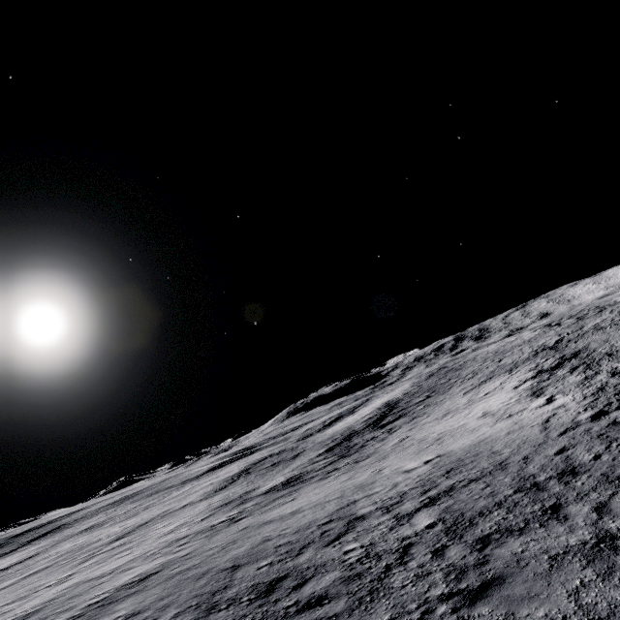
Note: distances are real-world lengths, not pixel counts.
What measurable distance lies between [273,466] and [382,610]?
29533mm

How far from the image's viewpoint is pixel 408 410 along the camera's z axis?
1353 inches

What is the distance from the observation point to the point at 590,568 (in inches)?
242

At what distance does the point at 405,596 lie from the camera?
713 cm

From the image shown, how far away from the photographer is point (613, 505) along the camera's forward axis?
764 centimetres

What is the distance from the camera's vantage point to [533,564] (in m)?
6.73

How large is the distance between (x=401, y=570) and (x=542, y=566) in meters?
3.27

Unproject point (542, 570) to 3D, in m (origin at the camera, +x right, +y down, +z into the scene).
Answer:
(4.87, 5.44, 6.48)

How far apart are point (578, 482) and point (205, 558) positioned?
569 inches

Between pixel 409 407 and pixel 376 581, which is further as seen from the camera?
pixel 409 407

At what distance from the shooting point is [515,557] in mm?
7109

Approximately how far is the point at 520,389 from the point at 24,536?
84.9 metres

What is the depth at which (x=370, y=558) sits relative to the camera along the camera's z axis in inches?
360

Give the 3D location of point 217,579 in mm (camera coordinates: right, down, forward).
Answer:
(-3322, 9689, 11133)

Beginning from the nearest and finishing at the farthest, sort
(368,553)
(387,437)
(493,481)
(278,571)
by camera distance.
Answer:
1. (368,553)
2. (278,571)
3. (493,481)
4. (387,437)

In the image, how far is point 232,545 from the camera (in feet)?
46.1

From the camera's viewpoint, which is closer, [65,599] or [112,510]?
[65,599]

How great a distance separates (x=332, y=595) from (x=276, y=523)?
25.8 ft

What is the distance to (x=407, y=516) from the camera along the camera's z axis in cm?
1087

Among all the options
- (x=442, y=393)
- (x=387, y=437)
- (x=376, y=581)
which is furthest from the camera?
(x=442, y=393)

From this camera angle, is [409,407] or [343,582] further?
[409,407]

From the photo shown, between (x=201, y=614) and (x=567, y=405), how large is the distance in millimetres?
18104

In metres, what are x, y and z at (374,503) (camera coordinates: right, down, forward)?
(2.75, 8.26, 13.24)
